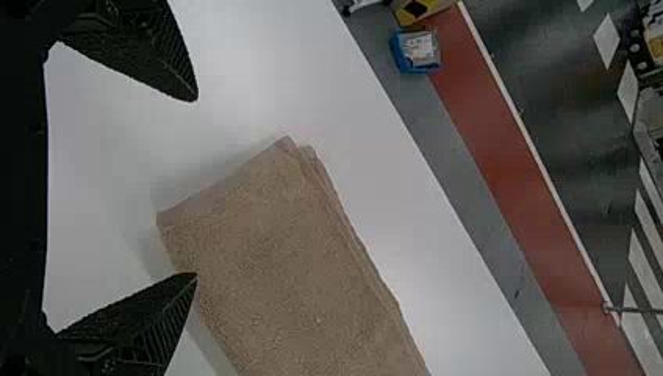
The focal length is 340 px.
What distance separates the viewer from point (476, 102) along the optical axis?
2.309 m

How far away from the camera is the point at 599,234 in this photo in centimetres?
321.7

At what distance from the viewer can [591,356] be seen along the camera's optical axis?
2500 mm

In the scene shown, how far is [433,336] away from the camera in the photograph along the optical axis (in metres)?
0.405

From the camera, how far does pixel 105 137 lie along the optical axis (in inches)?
9.75

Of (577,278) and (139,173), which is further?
(577,278)

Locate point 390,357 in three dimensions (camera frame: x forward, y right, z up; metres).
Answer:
(0.353, 0.061, -0.179)

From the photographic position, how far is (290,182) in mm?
331

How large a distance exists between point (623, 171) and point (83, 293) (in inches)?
219.43

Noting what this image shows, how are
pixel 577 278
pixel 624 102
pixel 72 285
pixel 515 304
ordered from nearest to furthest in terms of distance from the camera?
pixel 72 285
pixel 515 304
pixel 577 278
pixel 624 102

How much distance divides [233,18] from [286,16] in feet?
0.224

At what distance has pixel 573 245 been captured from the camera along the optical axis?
2770mm

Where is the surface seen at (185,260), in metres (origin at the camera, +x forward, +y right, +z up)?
(0.260, -0.113, -0.057)

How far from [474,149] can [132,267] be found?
2203 mm

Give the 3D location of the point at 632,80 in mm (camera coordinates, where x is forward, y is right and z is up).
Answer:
(6069, 5440, 1914)

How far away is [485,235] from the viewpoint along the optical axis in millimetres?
1992

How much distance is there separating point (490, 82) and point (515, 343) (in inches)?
95.93

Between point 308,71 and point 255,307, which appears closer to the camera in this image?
point 255,307

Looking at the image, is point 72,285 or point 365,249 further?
point 365,249

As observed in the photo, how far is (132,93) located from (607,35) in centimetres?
767.7

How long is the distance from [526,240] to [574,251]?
832mm

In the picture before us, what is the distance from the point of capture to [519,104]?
2.772m

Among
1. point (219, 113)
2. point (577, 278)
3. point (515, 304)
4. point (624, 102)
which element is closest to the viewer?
point (219, 113)
